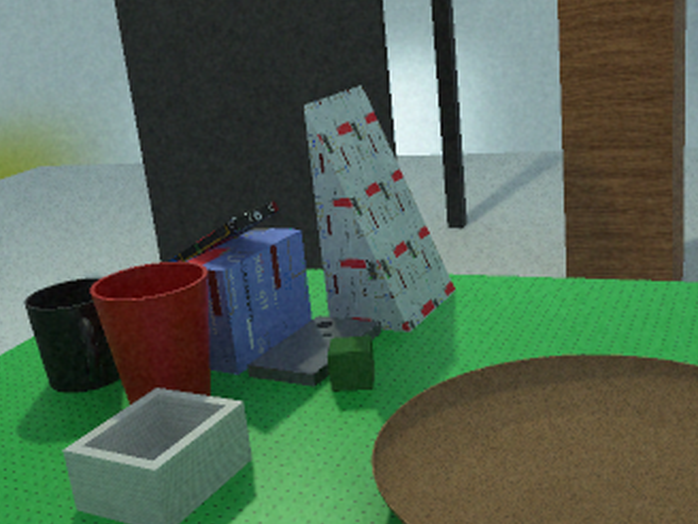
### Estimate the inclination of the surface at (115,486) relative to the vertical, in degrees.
around 0 degrees

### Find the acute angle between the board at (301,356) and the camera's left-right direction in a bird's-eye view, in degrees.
around 61 degrees

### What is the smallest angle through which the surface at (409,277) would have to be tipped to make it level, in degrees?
around 68 degrees

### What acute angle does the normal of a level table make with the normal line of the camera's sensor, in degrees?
around 73 degrees

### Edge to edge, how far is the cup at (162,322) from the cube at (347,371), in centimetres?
around 9 centimetres

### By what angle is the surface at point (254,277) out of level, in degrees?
around 90 degrees

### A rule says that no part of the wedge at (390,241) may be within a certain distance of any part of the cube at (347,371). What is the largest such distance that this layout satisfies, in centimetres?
around 8 centimetres

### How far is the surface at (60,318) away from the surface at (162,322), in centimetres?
around 12 centimetres

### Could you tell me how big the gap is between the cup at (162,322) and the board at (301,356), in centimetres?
around 4 centimetres

